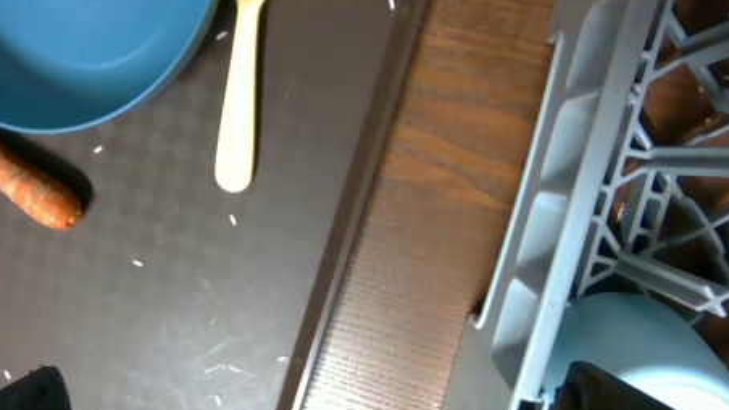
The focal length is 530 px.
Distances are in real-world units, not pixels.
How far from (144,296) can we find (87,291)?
0.131 ft

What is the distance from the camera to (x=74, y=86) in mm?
301

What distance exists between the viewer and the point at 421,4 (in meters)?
0.290

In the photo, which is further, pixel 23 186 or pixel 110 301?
pixel 110 301

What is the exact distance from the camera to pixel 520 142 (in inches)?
11.59

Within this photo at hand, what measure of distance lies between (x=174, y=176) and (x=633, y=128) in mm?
248

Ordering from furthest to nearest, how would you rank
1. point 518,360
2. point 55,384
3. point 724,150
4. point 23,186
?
1. point 23,186
2. point 724,150
3. point 518,360
4. point 55,384

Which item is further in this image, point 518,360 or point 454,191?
point 454,191

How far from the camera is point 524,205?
254mm

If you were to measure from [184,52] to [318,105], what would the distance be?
3.11 inches

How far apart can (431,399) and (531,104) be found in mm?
176

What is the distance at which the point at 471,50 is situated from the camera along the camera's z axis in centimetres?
29.3

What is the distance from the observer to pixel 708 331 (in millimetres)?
288

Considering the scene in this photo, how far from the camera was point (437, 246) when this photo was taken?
0.303m

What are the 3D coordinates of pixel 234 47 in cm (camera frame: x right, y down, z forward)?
(-7.4, -8.9, 29.1)

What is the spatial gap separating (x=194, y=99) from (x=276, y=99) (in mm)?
50

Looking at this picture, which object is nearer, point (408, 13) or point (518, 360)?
point (518, 360)

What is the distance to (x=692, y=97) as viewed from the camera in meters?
0.282

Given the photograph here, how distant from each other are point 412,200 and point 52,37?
243 mm

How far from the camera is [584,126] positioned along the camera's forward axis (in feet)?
0.712

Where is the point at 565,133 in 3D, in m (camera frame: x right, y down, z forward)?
(0.085, -0.030, 0.235)

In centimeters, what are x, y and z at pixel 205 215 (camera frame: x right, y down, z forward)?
(-9.6, 0.6, 30.8)

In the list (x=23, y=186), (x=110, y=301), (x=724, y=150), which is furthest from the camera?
(x=110, y=301)
